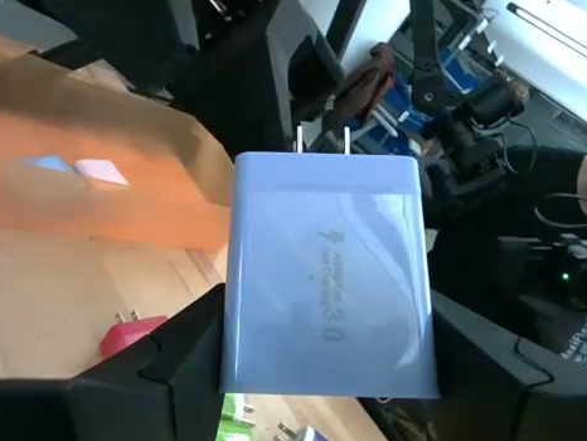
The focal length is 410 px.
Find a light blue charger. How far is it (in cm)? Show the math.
Pixel: (330, 313)
Endpoints: (329, 395), (337, 154)
Span in pixels = sqrt((337 - 329)^2 + (395 - 154)^2) = 241 px
Real span ≈ 5.3 cm
Depth = focal length * real span / span in pixels = 410 * 5.3 / 241 = 9.0 cm
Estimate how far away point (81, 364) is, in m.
0.271
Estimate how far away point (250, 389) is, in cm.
8.1
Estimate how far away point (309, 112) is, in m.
0.203
